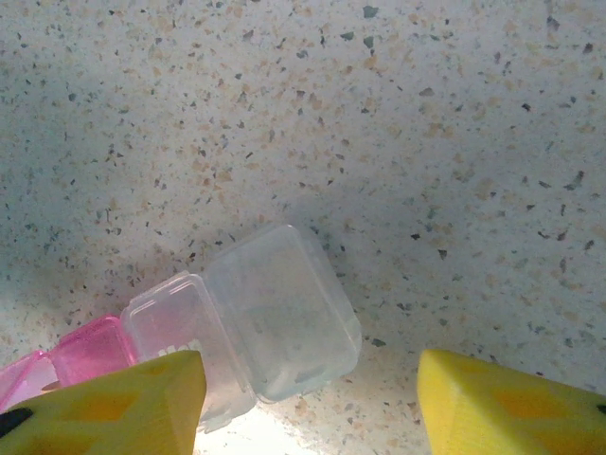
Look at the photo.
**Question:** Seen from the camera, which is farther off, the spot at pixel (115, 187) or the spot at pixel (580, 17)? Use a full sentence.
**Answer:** Comparing the spot at pixel (115, 187) with the spot at pixel (580, 17), the object at greater depth is the spot at pixel (115, 187).

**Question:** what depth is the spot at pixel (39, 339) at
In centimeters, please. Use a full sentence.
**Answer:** Measured from the camera, the spot at pixel (39, 339) is 14.0cm away.

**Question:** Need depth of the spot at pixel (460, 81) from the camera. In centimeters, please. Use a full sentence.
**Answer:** The picture puts the spot at pixel (460, 81) at a depth of 10.1cm.

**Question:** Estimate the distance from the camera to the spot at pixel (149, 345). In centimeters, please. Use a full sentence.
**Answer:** The distance between the lens and the spot at pixel (149, 345) is 9.9cm.

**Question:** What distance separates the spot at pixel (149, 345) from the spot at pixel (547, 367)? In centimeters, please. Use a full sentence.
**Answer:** A straight line from the spot at pixel (149, 345) to the spot at pixel (547, 367) would be 10.5cm long.

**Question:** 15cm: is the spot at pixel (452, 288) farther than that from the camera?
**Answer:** No.

